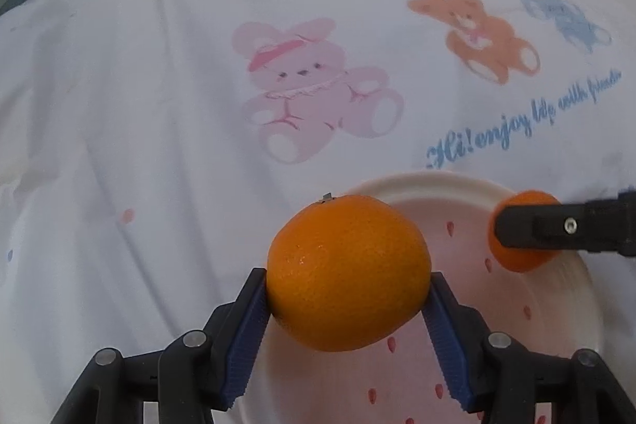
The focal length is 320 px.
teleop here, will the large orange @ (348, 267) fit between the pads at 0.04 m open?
no
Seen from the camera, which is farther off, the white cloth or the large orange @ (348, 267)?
white cloth
